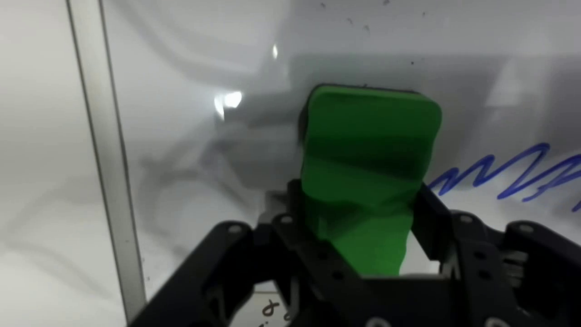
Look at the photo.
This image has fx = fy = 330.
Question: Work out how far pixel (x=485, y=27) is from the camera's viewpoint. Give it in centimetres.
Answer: 14.2cm

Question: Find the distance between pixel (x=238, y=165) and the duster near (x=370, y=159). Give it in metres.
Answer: 0.063m

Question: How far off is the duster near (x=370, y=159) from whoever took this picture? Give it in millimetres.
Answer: 143mm

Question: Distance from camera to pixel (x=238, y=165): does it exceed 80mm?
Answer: yes

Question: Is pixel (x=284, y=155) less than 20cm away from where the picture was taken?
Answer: yes

